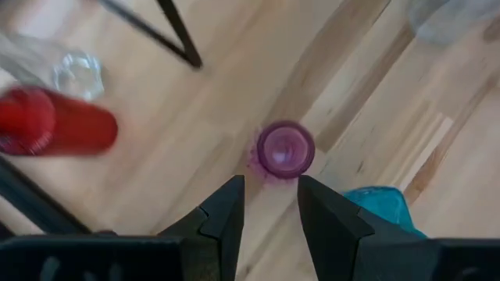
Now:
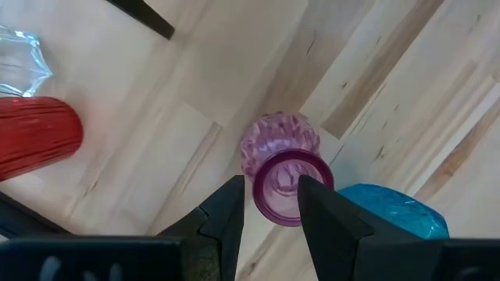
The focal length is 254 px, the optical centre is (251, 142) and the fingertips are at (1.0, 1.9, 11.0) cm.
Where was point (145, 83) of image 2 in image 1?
[173, 102]
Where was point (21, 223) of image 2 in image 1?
[48, 210]
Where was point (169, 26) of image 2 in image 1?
[199, 60]
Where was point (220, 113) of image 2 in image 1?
[230, 127]
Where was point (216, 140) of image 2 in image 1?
[225, 149]
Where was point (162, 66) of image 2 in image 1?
[189, 90]
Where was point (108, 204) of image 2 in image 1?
[125, 199]
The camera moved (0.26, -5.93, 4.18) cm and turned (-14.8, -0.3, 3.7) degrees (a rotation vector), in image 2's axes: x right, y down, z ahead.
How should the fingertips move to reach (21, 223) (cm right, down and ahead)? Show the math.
Same point in image 1: (48, 210)
Lens distortion: small
Corrected for the turn = (48, 210) rotated by (14.8, 0.3, -3.7) degrees = (61, 155)
Parallax in y = 155 − 223 = -68 px
Pixels from centre = 155 − 142 = 13 px
Depth = (focal length × move down − pixels from centre × move ahead) / parallax = (254 × (-5.93) − 13 × 4.18) / (-68) = (-1506.22 − 54.34) / (-68) = -1560.56 / (-68) = 22.9 cm
Right of the camera ≈ -21.1 cm
Down from the camera ≈ 7.4 cm
Offset = (right, down, depth) − fingertips = (-21.1, 7.4, 22.9) − (1.0, 1.9, 11.0) = (-22.1, 5.5, 11.9) cm
Would the fingertips close on that exact spot? no
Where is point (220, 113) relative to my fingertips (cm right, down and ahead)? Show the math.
Same point in image 1: (230, 127)
Lens distortion: small
Corrected for the turn = (230, 127) rotated by (14.8, 0.3, -3.7) degrees = (227, 60)
Parallax in y = 60 − 113 = -53 px
Pixels from centre = 60 − 142 = -82 px
Depth = (focal length × move down − pixels from centre × move ahead) / parallax = (254 × (-5.93) − (-82) × 4.18) / (-53) = (-1506.22 − (-342.76)) / (-53) = -1163.46 / (-53) = 22.0 cm
Right of the camera = (x − centre x) × depth / focal length = (220 − 251) × 22.0 / 254 = -2.7 cm
Down from the camera = (y − centre y) × depth / focal length = (113 − 142) × 22.0 / 254 = -2.5 cm
Offset = (right, down, depth) − fingertips = (-2.7, -2.5, 22.0) − (1.0, 1.9, 11.0) = (-3.7, -4.4, 11.0) cm
Would the fingertips close on that exact spot? no
